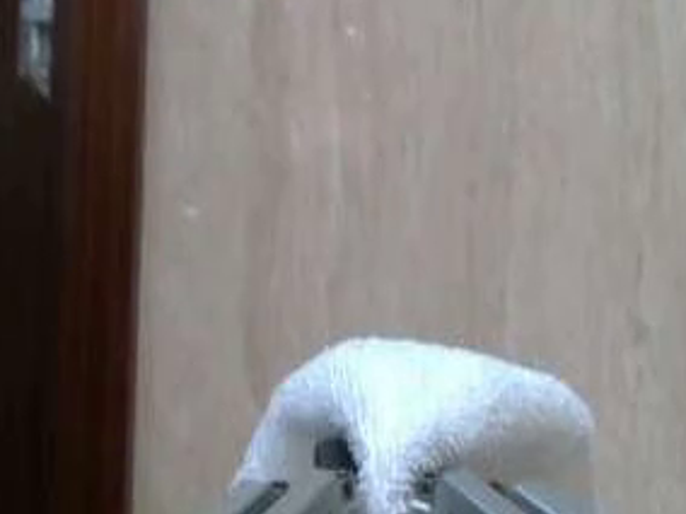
1. From where this photo was taken, how far away is the surface at (187, 191)? A rough figure will do.
Its depth is about 56cm.
2. the surface at (503, 59) or the surface at (30, 281) nearer to camera
The surface at (503, 59) is the nearer one.
3. Of the surface at (18, 92) and the surface at (452, 32), which lies nearer to the camera?
It looks like the surface at (452, 32) is nearer.
4. Estimate the camera's range to the surface at (107, 182). A rough figure will do.
I'd say 54cm.
